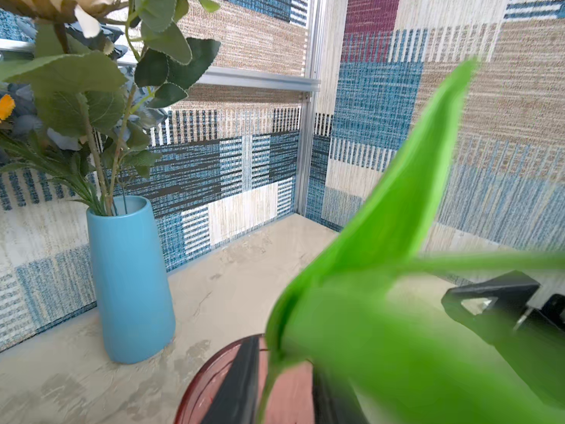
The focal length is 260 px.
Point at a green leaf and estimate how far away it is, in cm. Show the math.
Location: (184, 75)
Endpoints: (176, 84), (208, 39)
Apparent span = √((208 − 176)² + (84 − 39)²) = 55 px
Real span ≈ 4.3 cm
Depth = focal length × real span / apparent span = 260 × 4.3 / 55 = 20.3 cm
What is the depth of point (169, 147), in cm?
52.4
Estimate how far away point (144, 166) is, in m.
0.33
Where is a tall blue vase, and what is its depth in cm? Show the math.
Location: (128, 265)
Endpoints: (115, 197), (144, 359)
Apparent span = √((144 − 115)² + (359 − 197)²) = 165 px
Real span ≈ 22.4 cm
Depth = focal length × real span / apparent span = 260 × 22.4 / 165 = 35.3 cm
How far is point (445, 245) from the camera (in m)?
0.65
